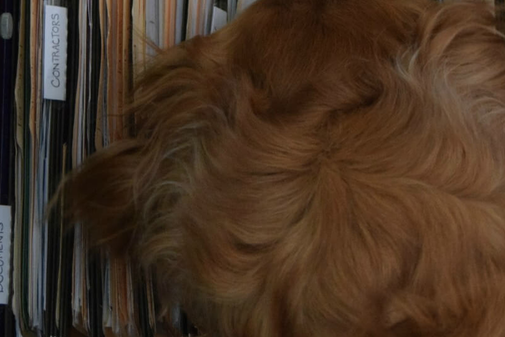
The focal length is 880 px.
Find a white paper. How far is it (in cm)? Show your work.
Location: (55, 52)
Opposite edges: (54, 100), (56, 5)
Size in the image = sqrt((56 - 54)**2 + (100 - 5)**2) = 95 px
Real size ~ 5.2 cm
Depth = focal length * real size / size in the image = 880 * 5.2 / 95 = 48.2 cm
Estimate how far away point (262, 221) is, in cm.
38.0
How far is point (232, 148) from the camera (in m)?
0.394
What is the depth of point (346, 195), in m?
0.367
